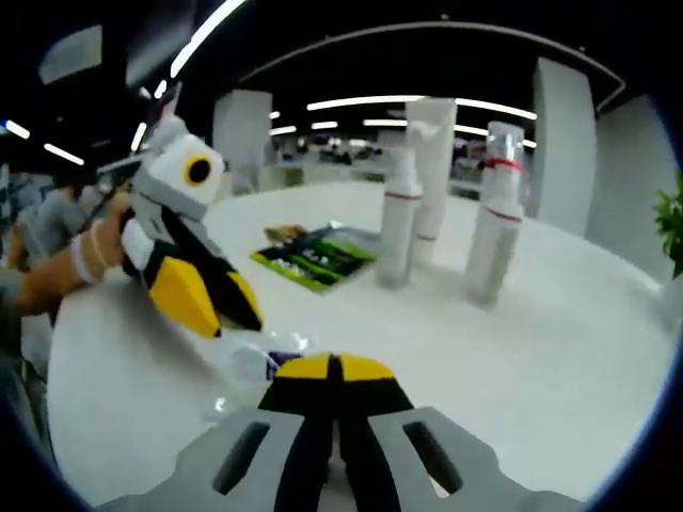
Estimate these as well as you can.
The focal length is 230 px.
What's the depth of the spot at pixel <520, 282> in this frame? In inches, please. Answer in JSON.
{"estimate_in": 8.3}

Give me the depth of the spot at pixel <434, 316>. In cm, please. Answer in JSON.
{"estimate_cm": 16.5}

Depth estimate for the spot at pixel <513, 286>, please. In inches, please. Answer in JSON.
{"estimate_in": 8.0}

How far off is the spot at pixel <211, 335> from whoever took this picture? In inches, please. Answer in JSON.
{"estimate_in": 3.8}

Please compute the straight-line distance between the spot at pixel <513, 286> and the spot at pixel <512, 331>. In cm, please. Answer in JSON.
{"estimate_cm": 9.1}

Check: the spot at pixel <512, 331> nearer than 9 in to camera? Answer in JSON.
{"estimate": true}

